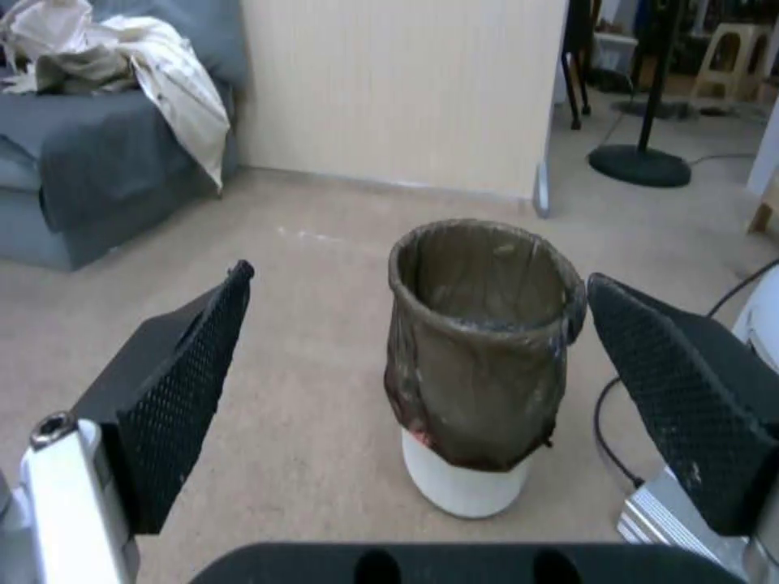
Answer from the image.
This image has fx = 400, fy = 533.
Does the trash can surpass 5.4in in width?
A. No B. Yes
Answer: B
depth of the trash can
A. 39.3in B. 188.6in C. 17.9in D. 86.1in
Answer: C
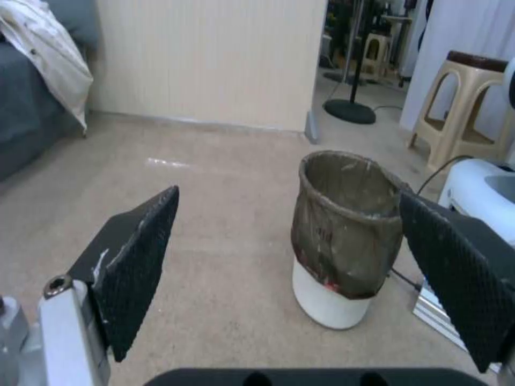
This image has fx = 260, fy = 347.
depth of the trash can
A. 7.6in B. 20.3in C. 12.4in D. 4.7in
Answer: B
